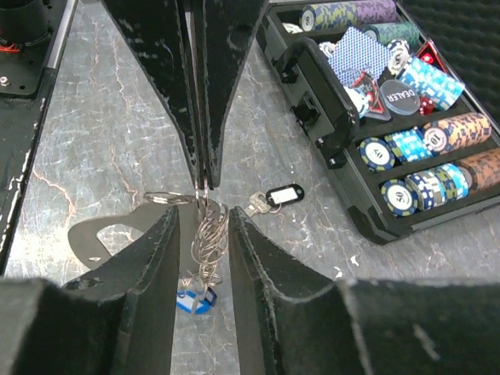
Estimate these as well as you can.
Operator: Do I correct left or right to get aligned with the small silver key at (258,208)?
Robot: right
